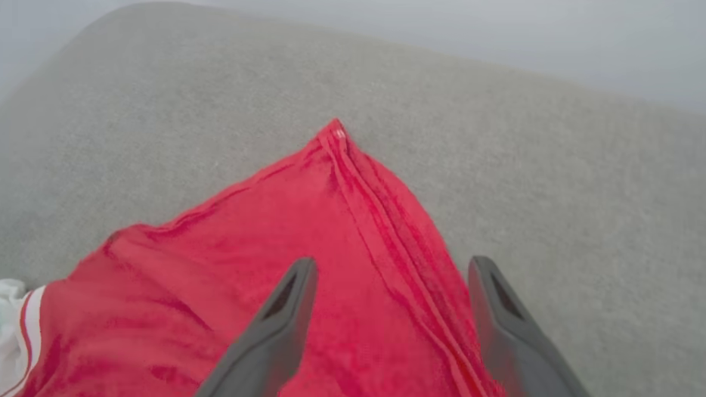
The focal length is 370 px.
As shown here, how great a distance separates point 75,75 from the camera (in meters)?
0.47

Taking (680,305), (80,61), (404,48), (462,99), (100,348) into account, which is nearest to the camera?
(680,305)

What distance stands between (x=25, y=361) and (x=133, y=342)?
0.10m

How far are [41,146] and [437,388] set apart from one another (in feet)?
1.49

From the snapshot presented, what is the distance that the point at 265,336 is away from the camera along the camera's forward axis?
0.08m

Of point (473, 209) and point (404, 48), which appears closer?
point (473, 209)

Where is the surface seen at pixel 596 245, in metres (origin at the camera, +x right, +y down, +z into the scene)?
(0.157, 0.030, 0.228)

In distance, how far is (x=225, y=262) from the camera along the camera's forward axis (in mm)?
277

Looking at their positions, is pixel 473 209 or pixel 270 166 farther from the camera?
pixel 270 166

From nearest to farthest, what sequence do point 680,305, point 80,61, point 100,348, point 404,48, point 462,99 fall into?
point 680,305, point 100,348, point 462,99, point 404,48, point 80,61

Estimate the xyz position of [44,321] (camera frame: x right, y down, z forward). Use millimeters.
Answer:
(-223, 89, 282)

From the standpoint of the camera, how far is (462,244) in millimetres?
245

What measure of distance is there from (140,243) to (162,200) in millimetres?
42

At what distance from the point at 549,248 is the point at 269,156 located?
0.736ft

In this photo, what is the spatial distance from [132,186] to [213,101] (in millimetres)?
107

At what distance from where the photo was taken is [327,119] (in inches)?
13.09

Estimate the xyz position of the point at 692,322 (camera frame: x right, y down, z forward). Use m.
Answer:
(0.194, 0.071, 0.196)

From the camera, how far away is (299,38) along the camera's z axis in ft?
1.37

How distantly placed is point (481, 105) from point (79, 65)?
1.606ft

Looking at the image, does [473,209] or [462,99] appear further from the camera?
[462,99]

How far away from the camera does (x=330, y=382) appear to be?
216 mm

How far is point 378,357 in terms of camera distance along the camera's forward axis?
21.9 centimetres

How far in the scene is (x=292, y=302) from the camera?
9.1cm
